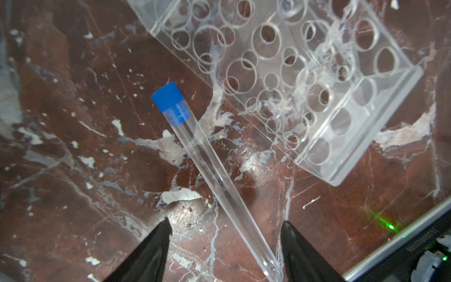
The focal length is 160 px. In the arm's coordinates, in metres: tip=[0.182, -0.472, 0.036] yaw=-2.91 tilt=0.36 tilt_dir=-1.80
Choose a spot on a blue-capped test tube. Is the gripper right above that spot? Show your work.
Blue-capped test tube: at (168, 99)
Where the gripper would land: (217, 208)
Offset right in the picture ≈ -0.029 m
Offset up in the picture ≈ 0.073 m
Picture right, in the arm's axes = (cos(yaw), sin(yaw)) = (cos(-2.91), sin(-2.91)) = (-0.973, -0.230)
Picture up, in the arm's axes = (-sin(yaw), cos(yaw)) = (0.230, -0.973)
Move = offset right · picture right + offset up · picture up = -0.029 · (-0.973, -0.230) + 0.073 · (0.230, -0.973) = (0.045, -0.064) m
Target = tip + move = (0.182, -0.472) + (0.045, -0.064) = (0.227, -0.536) m
Distance to move = √(0.045² + (-0.064)²) = 0.078 m
Lined up (within 0.02 m)? 0.078 ≥ 0.02, so no
